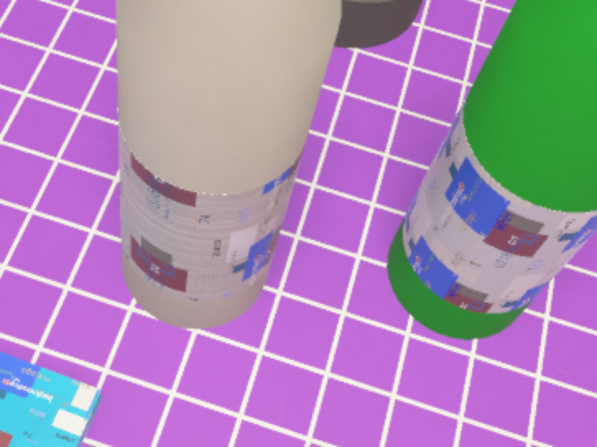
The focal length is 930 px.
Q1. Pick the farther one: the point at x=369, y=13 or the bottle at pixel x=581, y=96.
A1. The point at x=369, y=13

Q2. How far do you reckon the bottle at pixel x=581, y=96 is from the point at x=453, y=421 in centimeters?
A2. 23.7 centimeters

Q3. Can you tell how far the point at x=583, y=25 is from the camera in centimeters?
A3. 35.3 centimeters

